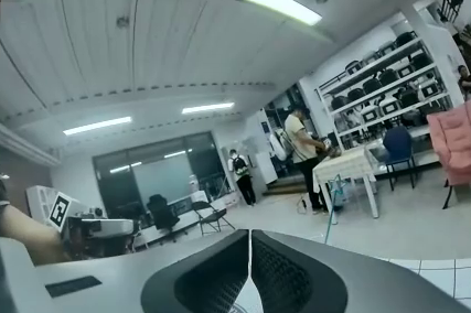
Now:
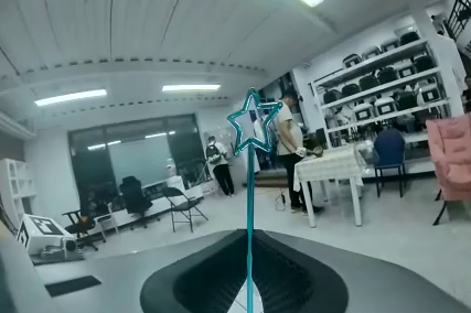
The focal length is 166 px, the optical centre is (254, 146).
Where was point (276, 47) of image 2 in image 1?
[282, 63]
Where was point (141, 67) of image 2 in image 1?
[162, 94]
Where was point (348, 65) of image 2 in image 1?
[350, 72]
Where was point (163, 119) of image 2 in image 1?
[182, 138]
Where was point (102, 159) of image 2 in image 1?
[127, 180]
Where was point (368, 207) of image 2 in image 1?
[384, 201]
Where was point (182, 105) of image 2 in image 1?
[199, 124]
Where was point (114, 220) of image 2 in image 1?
[143, 237]
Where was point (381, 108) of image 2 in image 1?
[385, 108]
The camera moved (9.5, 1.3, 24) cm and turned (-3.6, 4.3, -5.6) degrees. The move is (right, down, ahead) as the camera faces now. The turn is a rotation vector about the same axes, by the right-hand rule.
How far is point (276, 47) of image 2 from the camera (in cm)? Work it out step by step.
Same point in image 1: (282, 63)
Lens distortion: too large to triangulate
Depth by eye ≈ 305.0 cm
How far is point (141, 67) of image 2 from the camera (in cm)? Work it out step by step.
Same point in image 1: (162, 94)
Lens distortion: too large to triangulate
Depth by eye ≈ 225.5 cm
